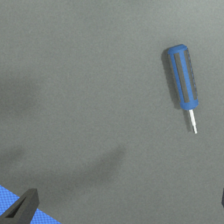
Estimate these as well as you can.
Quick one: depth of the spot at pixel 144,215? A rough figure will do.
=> 30 cm from the camera.
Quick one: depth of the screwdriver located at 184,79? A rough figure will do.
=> 22 cm from the camera.
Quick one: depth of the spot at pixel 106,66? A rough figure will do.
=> 24 cm from the camera.
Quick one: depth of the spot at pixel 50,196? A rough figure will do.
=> 29 cm from the camera.
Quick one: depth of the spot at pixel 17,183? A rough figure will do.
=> 29 cm from the camera.
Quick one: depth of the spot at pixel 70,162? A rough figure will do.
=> 28 cm from the camera.
